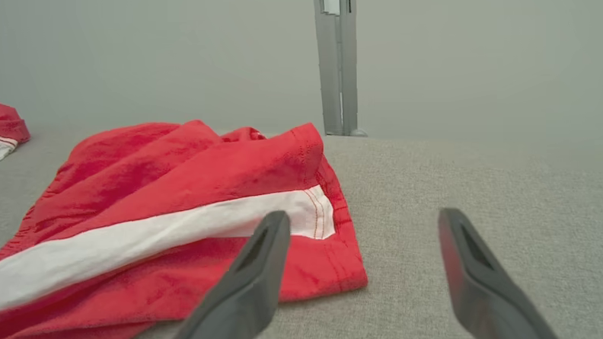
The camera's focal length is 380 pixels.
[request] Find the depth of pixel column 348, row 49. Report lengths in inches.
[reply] 28.5 inches
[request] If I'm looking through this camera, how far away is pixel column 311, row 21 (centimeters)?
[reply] 70.9 centimeters
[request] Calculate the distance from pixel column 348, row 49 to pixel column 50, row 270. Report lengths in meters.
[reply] 0.624 meters
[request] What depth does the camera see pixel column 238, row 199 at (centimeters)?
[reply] 25.2 centimeters
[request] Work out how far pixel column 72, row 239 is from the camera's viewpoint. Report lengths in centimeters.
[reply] 22.4 centimeters
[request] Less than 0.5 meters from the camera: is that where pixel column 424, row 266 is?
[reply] yes
